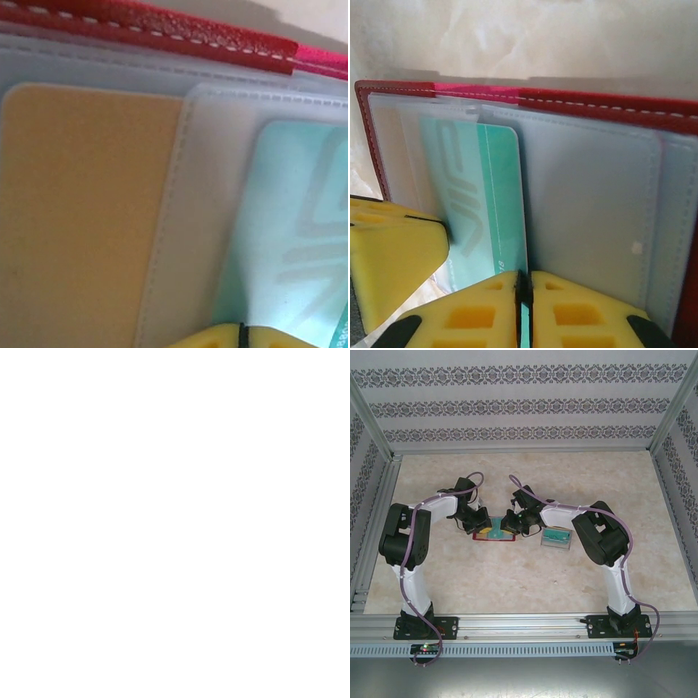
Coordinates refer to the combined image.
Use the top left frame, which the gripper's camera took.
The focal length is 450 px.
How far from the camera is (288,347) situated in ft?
0.253

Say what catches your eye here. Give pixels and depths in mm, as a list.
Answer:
- beige-gold credit card [78,238]: 68 mm
- teal credit card [339,215]: 87 mm

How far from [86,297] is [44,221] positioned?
0.016 meters

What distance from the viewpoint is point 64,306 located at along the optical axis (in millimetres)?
72

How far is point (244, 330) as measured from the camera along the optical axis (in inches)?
3.34

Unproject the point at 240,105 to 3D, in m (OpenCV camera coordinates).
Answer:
(0.010, -0.010, 0.068)

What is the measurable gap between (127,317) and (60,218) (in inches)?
0.94

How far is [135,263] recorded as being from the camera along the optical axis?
7.4 cm

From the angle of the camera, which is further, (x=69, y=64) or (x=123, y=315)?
(x=123, y=315)

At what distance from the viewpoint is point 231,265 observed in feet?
0.270

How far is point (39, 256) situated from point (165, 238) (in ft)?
0.063

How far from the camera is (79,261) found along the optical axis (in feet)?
0.230

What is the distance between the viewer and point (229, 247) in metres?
0.080

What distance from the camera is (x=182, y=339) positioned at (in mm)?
86

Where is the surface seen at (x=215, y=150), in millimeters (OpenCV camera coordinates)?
(7, -4, 70)

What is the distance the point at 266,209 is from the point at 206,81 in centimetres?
2.7

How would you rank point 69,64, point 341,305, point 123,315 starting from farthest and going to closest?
point 341,305, point 123,315, point 69,64

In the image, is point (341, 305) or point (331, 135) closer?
point (331, 135)
